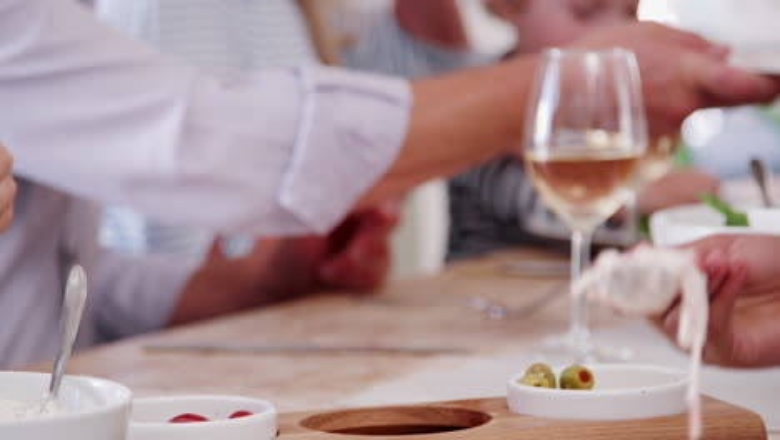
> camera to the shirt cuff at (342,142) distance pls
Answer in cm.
The depth is 131.3 cm.
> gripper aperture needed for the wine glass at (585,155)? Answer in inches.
Close to 3.1 in.
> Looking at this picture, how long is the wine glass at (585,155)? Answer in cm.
It measures roughly 20.8 cm.
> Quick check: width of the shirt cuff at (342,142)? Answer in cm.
Best guess: 7.3 cm.
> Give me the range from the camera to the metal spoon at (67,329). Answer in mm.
It's roughly 865 mm from the lens.
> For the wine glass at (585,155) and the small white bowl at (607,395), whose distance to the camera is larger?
The wine glass, it's more distant.
